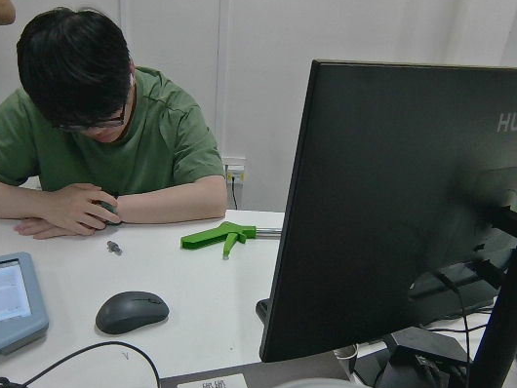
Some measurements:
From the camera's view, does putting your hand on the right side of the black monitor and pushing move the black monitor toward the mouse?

Yes.

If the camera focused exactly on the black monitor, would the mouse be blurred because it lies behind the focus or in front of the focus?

Behind the focus.

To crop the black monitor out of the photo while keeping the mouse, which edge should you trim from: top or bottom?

Top.

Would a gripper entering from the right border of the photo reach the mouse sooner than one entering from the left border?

No.

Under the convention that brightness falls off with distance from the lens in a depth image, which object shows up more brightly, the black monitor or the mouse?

The black monitor.

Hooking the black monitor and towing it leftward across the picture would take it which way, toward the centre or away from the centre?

Toward the centre.

